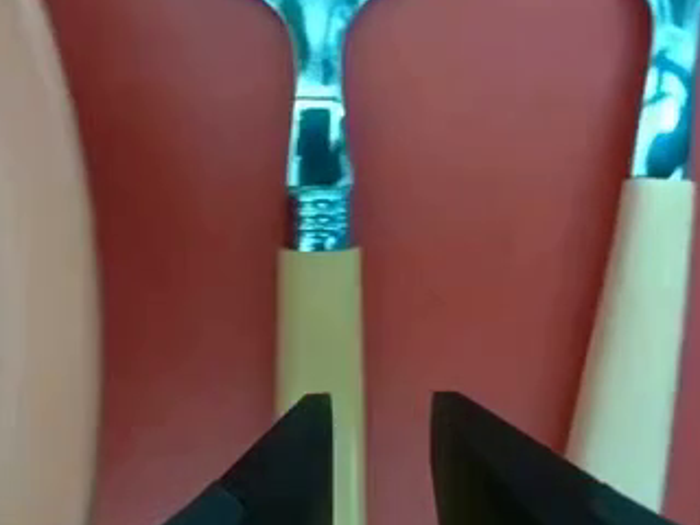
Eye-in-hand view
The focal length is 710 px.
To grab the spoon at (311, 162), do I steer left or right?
left
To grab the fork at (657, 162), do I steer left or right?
right
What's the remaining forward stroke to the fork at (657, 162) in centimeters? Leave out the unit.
2.2
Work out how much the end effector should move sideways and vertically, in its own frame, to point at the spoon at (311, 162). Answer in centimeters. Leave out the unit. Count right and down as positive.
[-1.1, -3.6]
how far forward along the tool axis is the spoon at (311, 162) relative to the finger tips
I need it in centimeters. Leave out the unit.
1.7
